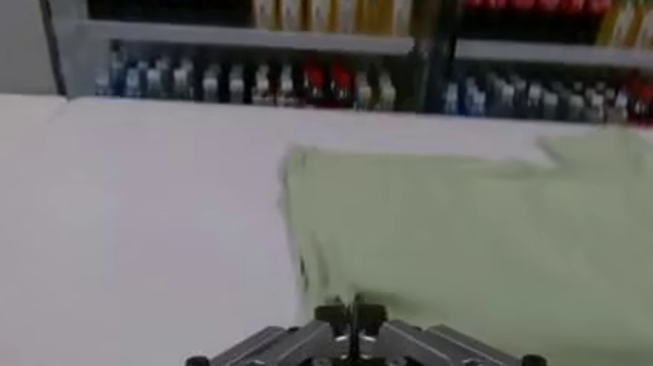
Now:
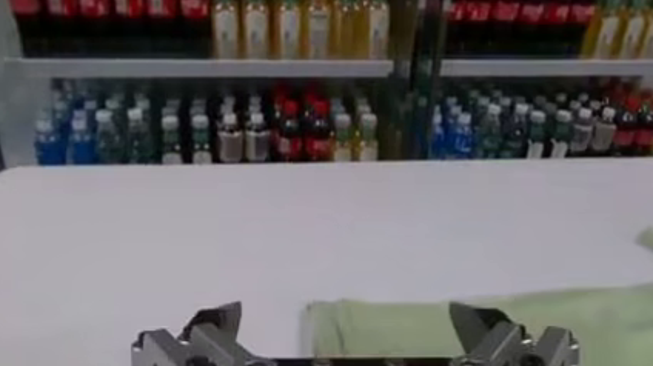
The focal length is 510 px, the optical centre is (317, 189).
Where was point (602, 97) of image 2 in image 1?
[620, 87]
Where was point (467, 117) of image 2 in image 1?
[482, 97]
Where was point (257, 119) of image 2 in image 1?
[288, 86]
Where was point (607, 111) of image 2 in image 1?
[620, 100]
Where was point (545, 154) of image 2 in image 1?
hidden
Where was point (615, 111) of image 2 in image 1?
[627, 100]
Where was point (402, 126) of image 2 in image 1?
[419, 101]
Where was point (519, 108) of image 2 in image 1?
[532, 92]
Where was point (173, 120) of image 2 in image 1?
[213, 83]
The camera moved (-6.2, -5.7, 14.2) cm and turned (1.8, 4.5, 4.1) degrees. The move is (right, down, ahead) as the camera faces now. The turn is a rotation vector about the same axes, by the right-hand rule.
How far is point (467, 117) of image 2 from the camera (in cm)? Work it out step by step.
Match in image 1: (482, 97)
Lens distortion: small
Corrected for the turn = (482, 97) rotated by (-1.8, -4.5, -4.1) degrees = (432, 105)
Shift in x = 432 - 467 = -35 px
Pixels from centre = 432 - 317 = 115 px
Depth = (focal length × move right - pixels from centre × move ahead) / shift = (510 × (-6.2) - 115 × 14.2) / (-35) = (-3162 - 1633) / (-35) = -4795 / (-35) = 137.0 cm
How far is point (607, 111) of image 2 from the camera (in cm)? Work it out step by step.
Match in image 1: (620, 100)
Lens distortion: small
Corrected for the turn = (620, 100) rotated by (-1.8, -4.5, -4.1) degrees = (561, 101)
Shift in x = 561 - 607 = -46 px
Pixels from centre = 561 - 317 = 244 px
Depth = (focal length × move right - pixels from centre × move ahead) / shift = (510 × (-6.2) - 244 × 14.2) / (-46) = (-3162 - 3464.8) / (-46) = -6626.8 / (-46) = 144.1 cm
